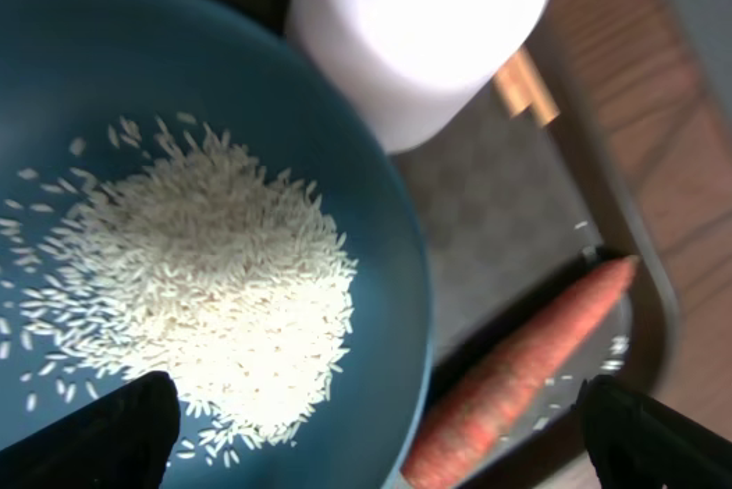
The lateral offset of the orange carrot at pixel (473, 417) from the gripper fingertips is thirty-seven millimetres right.
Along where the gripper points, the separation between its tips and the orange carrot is fifty-five millimetres.
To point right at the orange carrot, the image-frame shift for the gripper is down.
